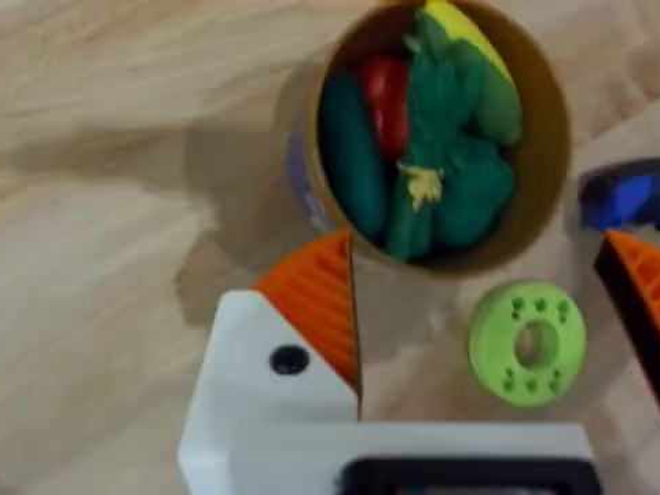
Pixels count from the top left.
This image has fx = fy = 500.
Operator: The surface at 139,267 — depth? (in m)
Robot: 0.289 metres
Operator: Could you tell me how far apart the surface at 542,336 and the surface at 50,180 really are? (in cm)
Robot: 33.0 centimetres
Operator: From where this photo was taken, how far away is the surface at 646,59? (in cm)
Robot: 40.8 centimetres
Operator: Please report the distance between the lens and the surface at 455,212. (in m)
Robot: 0.259 metres
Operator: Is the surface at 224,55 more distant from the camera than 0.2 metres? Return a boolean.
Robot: true
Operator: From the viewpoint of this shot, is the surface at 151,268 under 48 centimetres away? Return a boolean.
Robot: true
